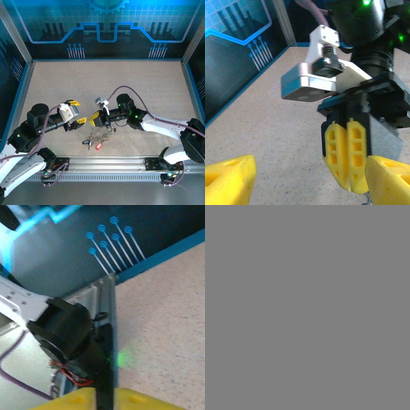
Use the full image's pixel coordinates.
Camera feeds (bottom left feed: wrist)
Along where the gripper points, the separation between its tips and the white bracket at [0, 293] is 26.2 cm.
The left-right offset of the white bracket at [0, 293] with respect to the end effector is 15.8 cm left.
